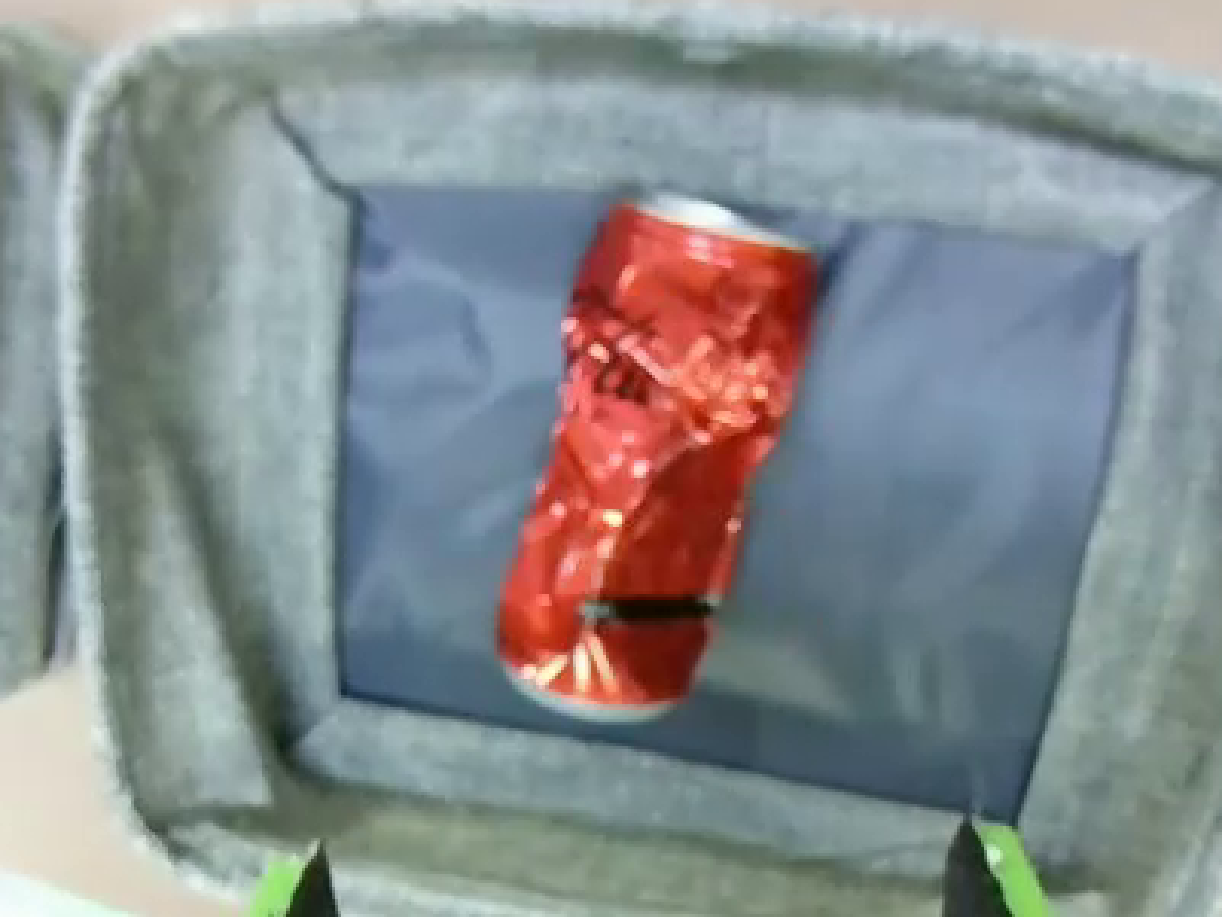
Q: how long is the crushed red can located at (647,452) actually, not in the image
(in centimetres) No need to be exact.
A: 12 cm.
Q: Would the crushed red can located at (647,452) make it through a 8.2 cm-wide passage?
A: Yes.
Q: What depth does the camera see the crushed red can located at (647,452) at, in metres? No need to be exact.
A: 0.26 m.
